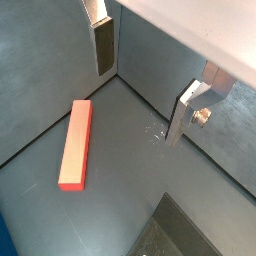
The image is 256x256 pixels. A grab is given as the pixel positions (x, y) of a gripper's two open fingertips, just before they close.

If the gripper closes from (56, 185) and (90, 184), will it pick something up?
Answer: No

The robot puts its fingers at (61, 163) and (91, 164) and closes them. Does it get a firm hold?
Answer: Yes

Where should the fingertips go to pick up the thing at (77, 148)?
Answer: [[64, 143], [93, 143]]

